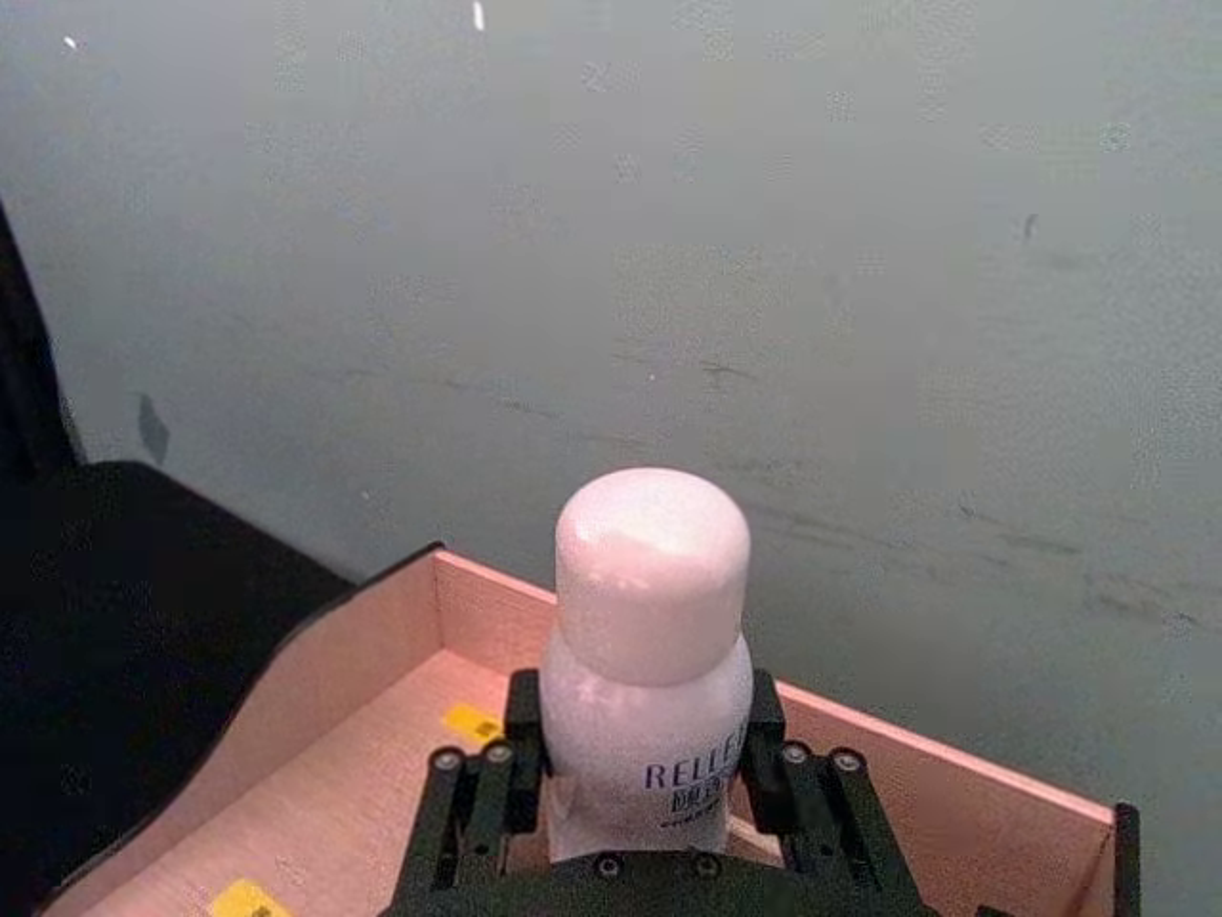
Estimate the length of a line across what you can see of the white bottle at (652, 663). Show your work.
True span ≈ 3.8 cm
Opposite edges: (542, 665), (748, 662)
Apparent span = √((748 − 542)² + (665 − 662)²) = 206 px
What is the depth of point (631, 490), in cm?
13.0
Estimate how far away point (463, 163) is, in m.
0.37
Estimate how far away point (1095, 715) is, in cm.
27.4
